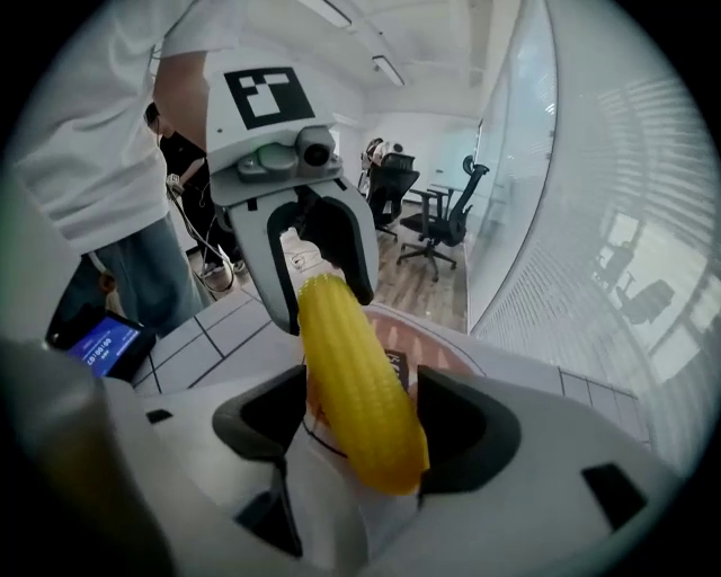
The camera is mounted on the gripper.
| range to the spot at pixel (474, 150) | 2.7 m |
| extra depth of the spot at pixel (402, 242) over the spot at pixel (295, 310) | 2.0 m |
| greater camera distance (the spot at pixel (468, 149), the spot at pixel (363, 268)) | The spot at pixel (468, 149) |
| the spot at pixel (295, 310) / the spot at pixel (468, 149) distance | 4.7 m |
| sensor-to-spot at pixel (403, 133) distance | 3.1 m |
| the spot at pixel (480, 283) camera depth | 1.1 m |
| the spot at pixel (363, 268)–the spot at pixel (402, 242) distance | 2.1 m |
